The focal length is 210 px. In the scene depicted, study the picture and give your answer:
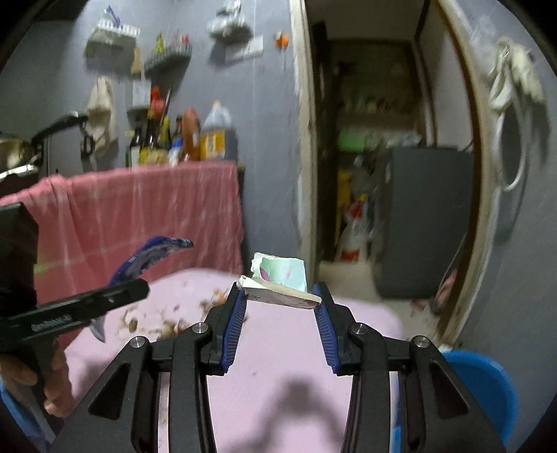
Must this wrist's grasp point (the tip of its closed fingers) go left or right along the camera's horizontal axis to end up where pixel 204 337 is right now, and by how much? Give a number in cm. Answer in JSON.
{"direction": "left", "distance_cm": 2.7}

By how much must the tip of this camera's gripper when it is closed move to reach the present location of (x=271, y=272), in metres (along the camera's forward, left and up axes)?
(0.004, 0.004, 0.012)

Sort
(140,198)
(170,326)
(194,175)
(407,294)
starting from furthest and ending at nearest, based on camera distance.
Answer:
(407,294) > (194,175) > (140,198) > (170,326)

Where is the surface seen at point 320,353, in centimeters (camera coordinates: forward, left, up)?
(23.2, -5.4, -15.1)

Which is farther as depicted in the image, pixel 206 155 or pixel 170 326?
pixel 206 155

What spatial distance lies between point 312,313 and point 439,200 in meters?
0.969

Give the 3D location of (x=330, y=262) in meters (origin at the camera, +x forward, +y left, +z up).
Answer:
(1.647, -0.425, -0.234)

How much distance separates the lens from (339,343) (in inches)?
2.74

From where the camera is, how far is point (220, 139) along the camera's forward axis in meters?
0.688

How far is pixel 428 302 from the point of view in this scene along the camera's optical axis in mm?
980

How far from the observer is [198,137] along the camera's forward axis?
0.713 meters

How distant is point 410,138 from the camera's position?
4.916 ft

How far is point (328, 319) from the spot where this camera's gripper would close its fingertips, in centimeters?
4.9

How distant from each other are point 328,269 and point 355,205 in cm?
52.6

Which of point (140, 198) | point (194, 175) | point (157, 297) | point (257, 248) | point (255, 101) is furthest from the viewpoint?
point (257, 248)

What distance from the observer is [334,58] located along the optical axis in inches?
59.53

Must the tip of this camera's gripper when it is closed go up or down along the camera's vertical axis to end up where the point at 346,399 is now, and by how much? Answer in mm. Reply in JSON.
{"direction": "down", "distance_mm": 134}

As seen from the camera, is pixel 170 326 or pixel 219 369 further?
pixel 170 326

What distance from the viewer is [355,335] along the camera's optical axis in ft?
0.230

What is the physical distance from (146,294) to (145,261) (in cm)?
3.0

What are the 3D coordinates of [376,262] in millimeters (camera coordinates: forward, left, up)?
(1270, -645, -191)

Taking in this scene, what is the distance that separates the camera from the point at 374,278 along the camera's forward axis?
4.174 feet

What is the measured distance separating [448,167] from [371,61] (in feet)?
4.716

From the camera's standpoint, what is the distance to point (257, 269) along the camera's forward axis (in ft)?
0.437

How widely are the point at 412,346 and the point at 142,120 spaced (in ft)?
3.395

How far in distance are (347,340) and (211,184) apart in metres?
0.594

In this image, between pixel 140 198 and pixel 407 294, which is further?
pixel 407 294
